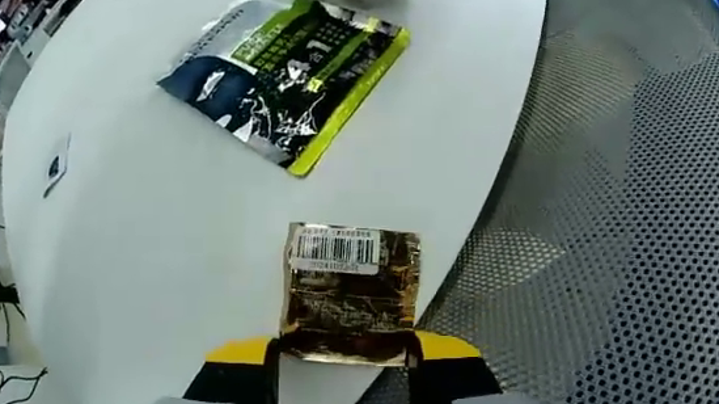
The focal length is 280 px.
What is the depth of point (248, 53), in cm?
15.9
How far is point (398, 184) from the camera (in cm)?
13.2
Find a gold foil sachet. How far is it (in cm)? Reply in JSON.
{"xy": [350, 276], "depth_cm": 11.9}
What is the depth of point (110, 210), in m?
0.153
